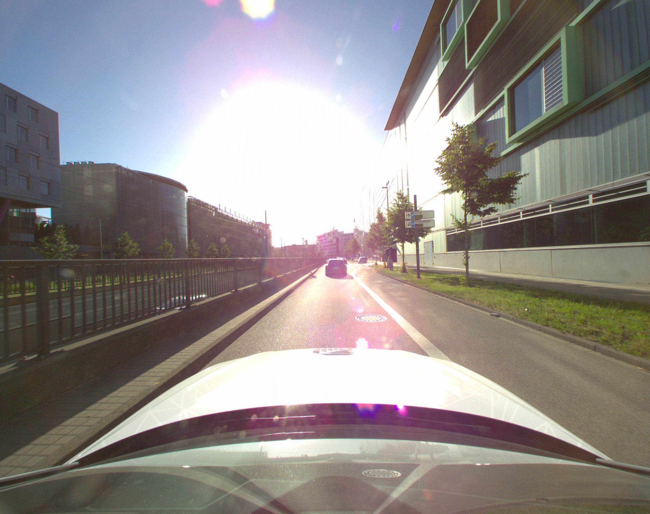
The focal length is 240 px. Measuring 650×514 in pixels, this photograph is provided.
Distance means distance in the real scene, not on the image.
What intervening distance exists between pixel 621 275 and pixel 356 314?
10801mm

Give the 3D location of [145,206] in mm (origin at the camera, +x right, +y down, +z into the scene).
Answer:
(-48024, -12494, 63303)

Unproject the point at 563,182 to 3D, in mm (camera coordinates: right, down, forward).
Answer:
(11035, -3414, 11465)

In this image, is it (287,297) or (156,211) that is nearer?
(287,297)

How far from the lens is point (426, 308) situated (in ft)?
22.7

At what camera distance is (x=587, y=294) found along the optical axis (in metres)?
7.09

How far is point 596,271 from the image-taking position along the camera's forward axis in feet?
33.2

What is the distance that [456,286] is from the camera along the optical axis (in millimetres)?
10741

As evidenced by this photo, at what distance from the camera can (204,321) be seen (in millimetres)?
5318

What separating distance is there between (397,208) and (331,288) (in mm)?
10713

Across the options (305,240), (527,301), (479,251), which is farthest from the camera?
(305,240)

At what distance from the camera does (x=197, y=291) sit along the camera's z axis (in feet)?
17.8

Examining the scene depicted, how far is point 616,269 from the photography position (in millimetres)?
9431

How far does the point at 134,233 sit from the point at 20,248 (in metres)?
20.9

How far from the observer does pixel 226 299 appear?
6368 mm

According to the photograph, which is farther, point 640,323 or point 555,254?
point 555,254

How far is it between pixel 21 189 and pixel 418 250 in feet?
194

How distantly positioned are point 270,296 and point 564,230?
33703 millimetres

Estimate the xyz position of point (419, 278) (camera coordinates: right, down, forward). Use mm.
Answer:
(5585, 1387, 15148)

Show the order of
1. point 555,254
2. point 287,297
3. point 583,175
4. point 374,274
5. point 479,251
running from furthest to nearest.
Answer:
1. point 374,274
2. point 479,251
3. point 555,254
4. point 583,175
5. point 287,297

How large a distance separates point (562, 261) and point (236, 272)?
48.0ft

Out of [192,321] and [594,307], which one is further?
[594,307]

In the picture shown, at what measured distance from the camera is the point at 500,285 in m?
9.98
